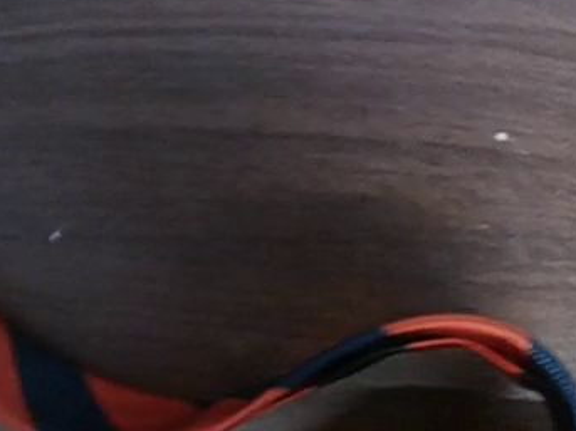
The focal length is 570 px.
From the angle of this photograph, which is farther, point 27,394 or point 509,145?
point 509,145

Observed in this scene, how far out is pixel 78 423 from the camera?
0.123m

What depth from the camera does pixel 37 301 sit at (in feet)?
0.480

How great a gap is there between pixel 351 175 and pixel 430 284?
0.037 metres

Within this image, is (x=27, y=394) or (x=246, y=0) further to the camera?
(x=246, y=0)

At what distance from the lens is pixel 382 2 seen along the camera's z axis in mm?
160

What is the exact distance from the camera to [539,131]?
158 millimetres

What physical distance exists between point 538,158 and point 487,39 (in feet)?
0.130

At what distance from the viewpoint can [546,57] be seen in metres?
0.160

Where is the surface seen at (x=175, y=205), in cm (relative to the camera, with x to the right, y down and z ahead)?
(-3.0, -0.3, 15.1)

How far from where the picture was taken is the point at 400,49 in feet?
0.519

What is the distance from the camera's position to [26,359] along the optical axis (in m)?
0.131

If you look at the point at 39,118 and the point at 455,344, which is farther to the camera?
the point at 39,118

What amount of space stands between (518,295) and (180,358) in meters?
0.097

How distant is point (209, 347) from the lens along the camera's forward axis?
14.8cm

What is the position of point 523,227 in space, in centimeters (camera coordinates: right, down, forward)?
(6.8, 0.3, 15.5)

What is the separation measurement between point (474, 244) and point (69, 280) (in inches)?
4.47

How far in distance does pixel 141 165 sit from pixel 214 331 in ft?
0.161

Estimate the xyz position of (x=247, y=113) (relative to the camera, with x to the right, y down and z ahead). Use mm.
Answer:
(-11, -28, 154)

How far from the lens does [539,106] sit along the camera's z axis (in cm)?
15.9

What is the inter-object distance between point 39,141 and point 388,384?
0.120 meters
